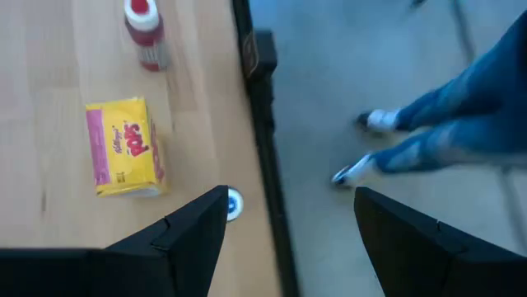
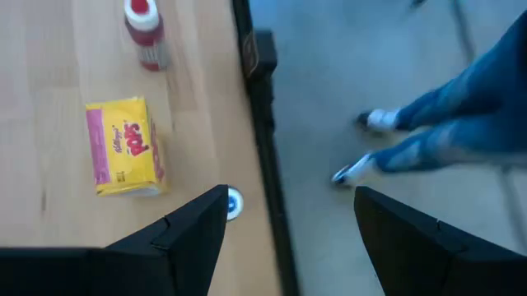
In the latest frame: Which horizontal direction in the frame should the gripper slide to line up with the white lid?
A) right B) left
B) left
